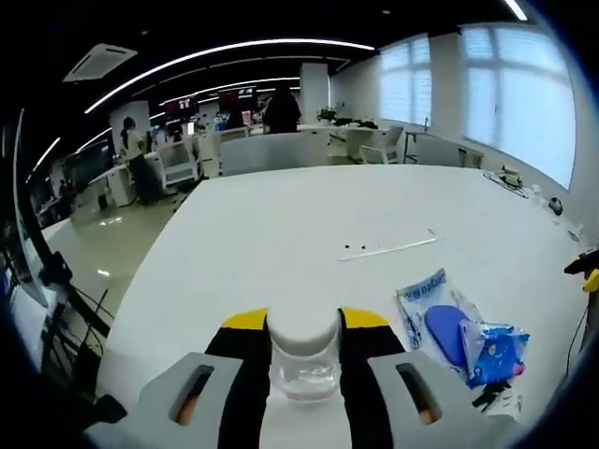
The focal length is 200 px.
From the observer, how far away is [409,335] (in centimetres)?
20.9

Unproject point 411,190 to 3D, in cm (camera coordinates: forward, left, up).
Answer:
(63.8, -38.4, 11.5)

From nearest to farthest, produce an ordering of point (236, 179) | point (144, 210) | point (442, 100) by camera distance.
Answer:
point (236, 179) → point (442, 100) → point (144, 210)

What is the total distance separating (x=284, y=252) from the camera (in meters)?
0.386

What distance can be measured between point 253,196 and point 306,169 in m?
0.326

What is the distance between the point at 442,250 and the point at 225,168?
94.1 cm

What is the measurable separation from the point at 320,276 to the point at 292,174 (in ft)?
1.840

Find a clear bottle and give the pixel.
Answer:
(303,360)

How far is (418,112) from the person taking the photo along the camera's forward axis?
258.9cm

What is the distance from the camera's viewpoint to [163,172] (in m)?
2.007

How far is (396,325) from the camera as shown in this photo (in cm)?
23.0

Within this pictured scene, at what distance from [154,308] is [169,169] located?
2442 mm

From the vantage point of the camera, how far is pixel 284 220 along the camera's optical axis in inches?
19.28

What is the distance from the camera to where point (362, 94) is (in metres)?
4.081

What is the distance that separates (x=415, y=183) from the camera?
69.4 centimetres

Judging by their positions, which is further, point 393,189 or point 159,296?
point 393,189

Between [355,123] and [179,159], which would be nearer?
[179,159]

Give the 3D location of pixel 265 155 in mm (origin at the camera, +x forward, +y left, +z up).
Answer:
(927, 198, 328)
